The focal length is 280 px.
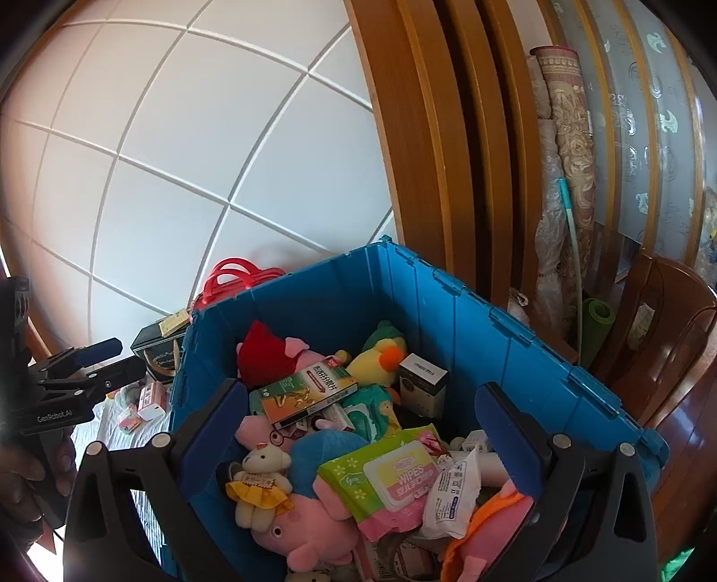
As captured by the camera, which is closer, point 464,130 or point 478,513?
point 478,513

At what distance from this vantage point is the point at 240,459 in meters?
0.317

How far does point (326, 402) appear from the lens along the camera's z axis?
1.269 feet

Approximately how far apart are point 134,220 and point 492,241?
107.4cm

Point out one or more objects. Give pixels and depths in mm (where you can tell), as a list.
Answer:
- wooden chair (672,331)
- blue plastic crate (453,323): 362 mm
- wipes pack (395,479): 243 mm
- small white teddy (260,475): 256 mm

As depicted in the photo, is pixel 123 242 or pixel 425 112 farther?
pixel 123 242

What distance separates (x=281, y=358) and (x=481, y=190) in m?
0.666

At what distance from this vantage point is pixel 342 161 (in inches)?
26.91

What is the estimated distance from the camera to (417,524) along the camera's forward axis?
0.202m

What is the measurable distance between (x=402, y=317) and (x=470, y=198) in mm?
384

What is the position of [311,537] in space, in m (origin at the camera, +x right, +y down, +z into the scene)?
(-0.046, 0.232, 0.197)

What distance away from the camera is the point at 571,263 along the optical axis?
81.5 centimetres

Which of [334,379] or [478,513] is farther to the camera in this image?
[334,379]

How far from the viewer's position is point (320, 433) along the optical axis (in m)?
0.308

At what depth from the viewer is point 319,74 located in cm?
53.9

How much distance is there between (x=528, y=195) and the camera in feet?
2.221

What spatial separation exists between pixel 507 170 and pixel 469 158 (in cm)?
13.7

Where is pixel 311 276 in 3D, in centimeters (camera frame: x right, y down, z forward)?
(-8.8, -5.1, 51.8)
